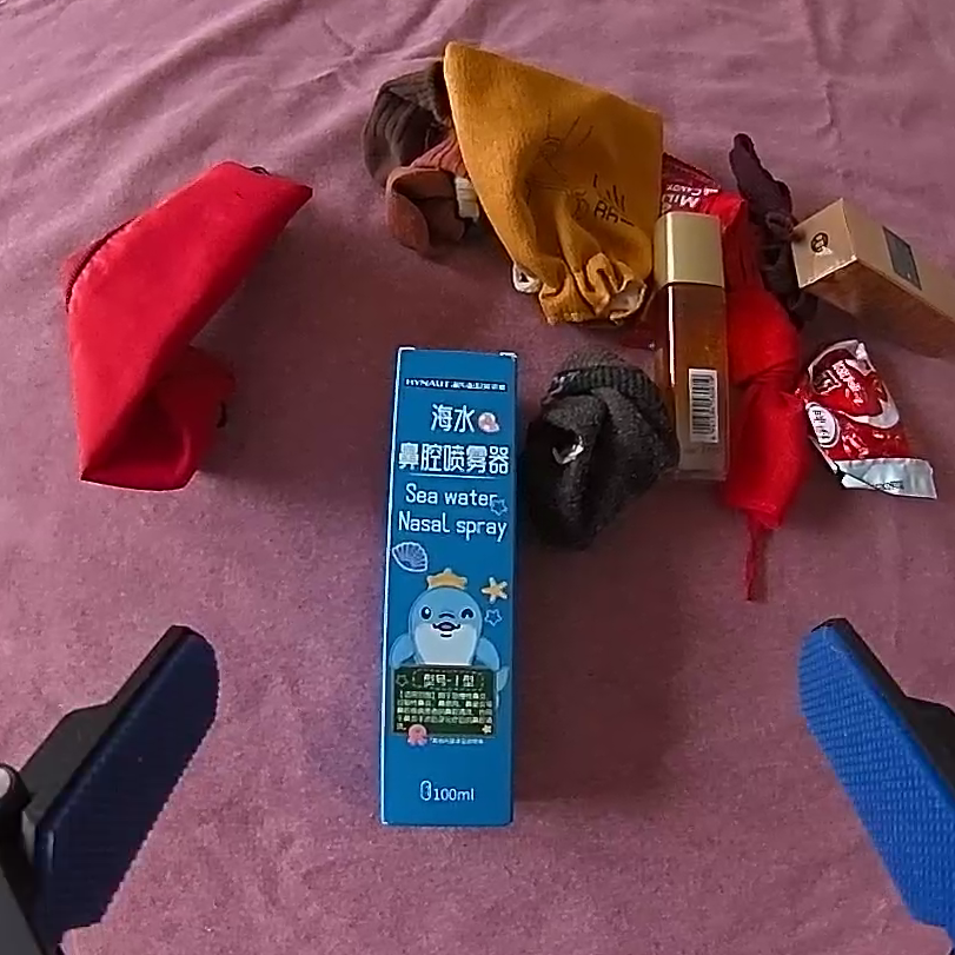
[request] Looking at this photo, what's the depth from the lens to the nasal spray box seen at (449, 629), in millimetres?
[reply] 243 mm
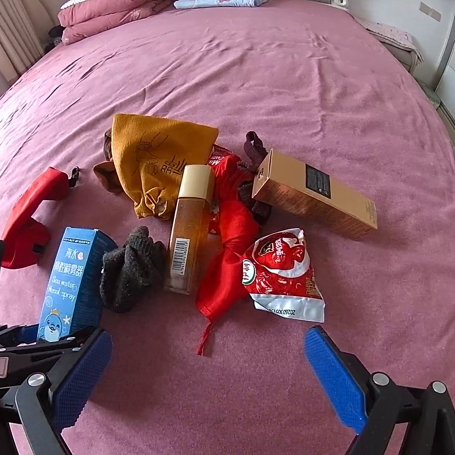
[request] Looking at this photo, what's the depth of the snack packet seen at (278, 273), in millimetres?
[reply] 186 mm
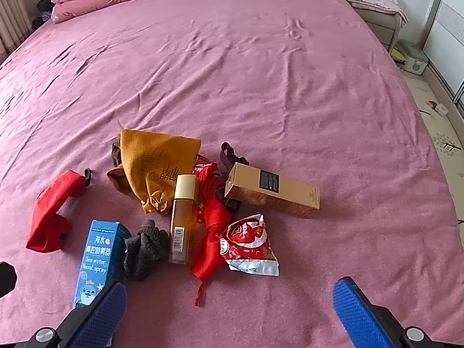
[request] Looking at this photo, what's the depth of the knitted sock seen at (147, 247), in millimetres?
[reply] 305 mm
